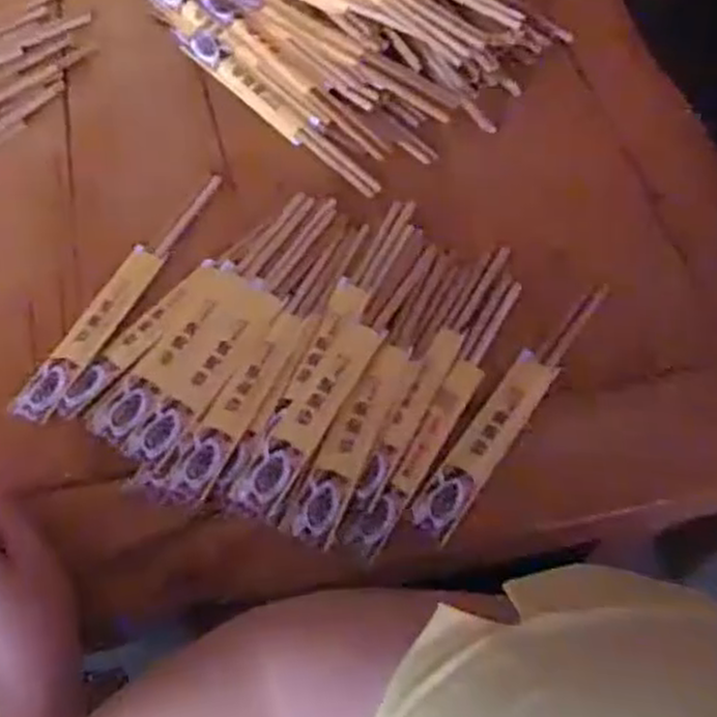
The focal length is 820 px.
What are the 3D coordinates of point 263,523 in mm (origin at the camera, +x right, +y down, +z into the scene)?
(-57, 99, 501)

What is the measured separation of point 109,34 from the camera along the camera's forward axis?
0.767m

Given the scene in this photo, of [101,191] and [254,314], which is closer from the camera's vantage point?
[254,314]

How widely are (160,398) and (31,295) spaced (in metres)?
0.139

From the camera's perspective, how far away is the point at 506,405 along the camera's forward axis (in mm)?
567

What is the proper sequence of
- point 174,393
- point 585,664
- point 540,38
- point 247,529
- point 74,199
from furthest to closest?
point 540,38 → point 74,199 → point 174,393 → point 247,529 → point 585,664

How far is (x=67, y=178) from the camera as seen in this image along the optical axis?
665 mm

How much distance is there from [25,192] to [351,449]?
345 mm

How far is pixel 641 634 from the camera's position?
0.779 ft

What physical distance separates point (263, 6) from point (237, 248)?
0.814ft

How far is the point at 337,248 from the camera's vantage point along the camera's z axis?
624 millimetres

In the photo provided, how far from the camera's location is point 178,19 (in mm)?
760

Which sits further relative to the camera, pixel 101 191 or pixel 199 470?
pixel 101 191

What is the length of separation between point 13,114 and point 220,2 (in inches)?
8.27

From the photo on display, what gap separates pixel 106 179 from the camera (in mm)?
666

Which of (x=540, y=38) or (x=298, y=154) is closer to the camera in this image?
(x=298, y=154)

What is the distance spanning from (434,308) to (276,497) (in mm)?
187

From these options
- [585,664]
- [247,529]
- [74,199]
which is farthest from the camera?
[74,199]

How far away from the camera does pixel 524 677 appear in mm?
253

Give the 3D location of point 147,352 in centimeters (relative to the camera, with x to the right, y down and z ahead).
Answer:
(-14.7, -0.4, 57.4)

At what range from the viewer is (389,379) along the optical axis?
569mm

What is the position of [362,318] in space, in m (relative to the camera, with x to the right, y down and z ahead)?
(0.003, -0.029, 0.588)

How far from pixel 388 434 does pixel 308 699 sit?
25.8 cm
